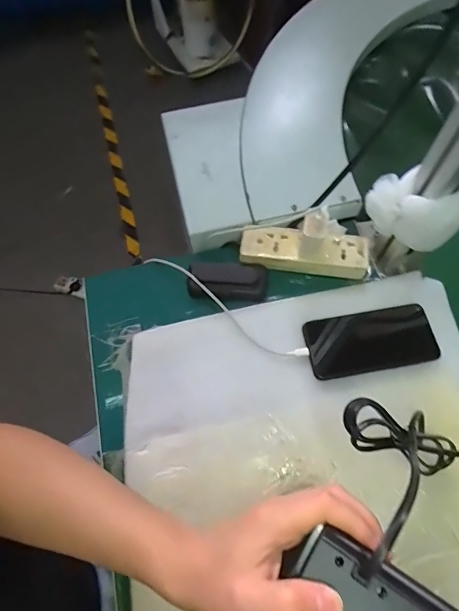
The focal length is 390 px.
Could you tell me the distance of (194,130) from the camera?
2.054 ft

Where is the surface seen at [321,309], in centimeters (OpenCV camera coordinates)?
(11.7, 0.5, 50.2)

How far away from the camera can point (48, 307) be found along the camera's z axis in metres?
1.395

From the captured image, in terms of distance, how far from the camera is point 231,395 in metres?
0.472

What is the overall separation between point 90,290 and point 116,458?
0.234 meters

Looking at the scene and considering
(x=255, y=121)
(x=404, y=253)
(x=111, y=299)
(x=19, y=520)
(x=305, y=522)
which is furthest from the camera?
(x=255, y=121)

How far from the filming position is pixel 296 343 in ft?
1.591

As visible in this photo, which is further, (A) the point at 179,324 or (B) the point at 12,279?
(B) the point at 12,279

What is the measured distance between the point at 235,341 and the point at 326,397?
0.127 m

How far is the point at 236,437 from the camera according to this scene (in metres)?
0.454

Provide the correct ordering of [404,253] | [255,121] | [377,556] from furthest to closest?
[255,121]
[404,253]
[377,556]

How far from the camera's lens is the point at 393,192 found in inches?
16.98

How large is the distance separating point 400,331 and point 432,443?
13.9cm

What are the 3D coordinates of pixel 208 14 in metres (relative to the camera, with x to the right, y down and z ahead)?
(-0.089, -1.248, 1.696)

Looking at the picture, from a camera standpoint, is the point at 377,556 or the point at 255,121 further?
the point at 255,121

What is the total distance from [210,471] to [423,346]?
0.964 ft

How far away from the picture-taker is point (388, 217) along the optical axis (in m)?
0.426

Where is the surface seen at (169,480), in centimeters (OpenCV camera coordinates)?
(-6.7, 19.5, 43.6)

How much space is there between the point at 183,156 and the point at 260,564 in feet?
1.764

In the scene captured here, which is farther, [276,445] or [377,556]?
[276,445]

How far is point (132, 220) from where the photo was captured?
1659mm

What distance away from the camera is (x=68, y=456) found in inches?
13.19

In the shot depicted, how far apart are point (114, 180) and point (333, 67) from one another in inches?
40.91
